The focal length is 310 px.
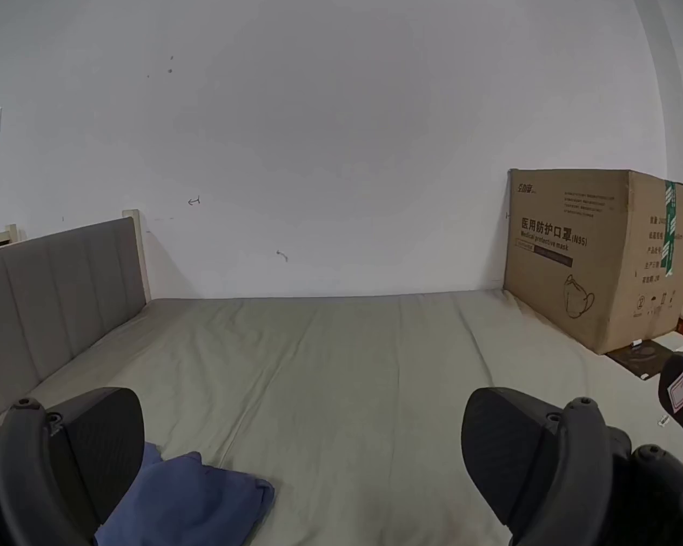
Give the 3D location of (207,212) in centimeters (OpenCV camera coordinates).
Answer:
(-50.6, -22.8, 107.2)

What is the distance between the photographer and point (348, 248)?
1152mm

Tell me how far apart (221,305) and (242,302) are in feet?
0.271

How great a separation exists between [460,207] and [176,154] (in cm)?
111.9

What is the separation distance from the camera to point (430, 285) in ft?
3.999

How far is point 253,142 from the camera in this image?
1.016 m

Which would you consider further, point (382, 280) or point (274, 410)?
point (382, 280)

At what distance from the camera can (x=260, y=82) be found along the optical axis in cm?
95.3

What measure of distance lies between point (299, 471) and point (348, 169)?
3.121ft

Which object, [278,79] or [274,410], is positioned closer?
[274,410]

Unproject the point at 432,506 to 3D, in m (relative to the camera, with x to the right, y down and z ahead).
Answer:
(0.139, 0.331, 0.348)

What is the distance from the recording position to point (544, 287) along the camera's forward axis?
3.127 feet

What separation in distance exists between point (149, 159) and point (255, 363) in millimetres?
906

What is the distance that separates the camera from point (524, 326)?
87.4 cm

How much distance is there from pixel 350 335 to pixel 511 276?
2.514 ft

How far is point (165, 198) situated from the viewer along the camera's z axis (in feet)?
3.415

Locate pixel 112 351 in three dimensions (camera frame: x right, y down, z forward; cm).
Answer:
(-64.4, 23.9, 69.6)

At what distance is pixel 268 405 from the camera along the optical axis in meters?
0.568

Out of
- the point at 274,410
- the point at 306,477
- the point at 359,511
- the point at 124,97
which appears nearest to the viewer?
the point at 359,511

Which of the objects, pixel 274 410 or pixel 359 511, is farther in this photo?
pixel 274 410

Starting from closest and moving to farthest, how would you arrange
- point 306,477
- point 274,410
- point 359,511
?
point 359,511 → point 306,477 → point 274,410

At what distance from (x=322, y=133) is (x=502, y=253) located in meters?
0.881

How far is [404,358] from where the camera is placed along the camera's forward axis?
0.745 m
